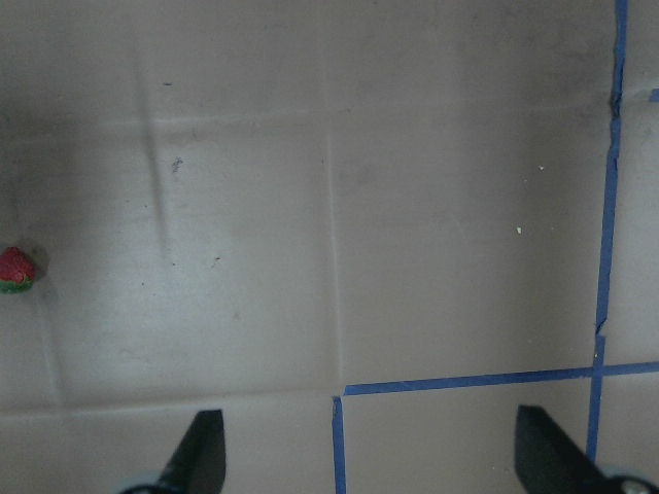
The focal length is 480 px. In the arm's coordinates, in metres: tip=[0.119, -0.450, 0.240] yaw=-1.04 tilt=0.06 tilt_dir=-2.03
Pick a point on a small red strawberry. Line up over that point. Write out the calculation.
Small red strawberry: pixel (16, 270)
Where the gripper would land: (338, 275)
Gap right in the image ≈ -0.252 m
Gap up in the image ≈ 0.013 m
Image right, in the arm's axes = (cos(yaw), sin(yaw)) = (cos(-1.04), sin(-1.04)) = (0.506, -0.862)
Image up, in the arm's axes = (-sin(yaw), cos(yaw)) = (0.862, 0.506)
Move = gap right × image right + gap up × image up = -0.252 × (0.506, -0.862) + 0.013 × (0.862, 0.506) = (-0.116, 0.224) m
Goal = tip + move = (0.119, -0.450) + (-0.116, 0.224) = (0.003, -0.226) m
Distance to move = √((-0.116)² + 0.224²) = 0.252 m
Lined up before moving (within 0.02 m)? 0.252 ≥ 0.02, so no
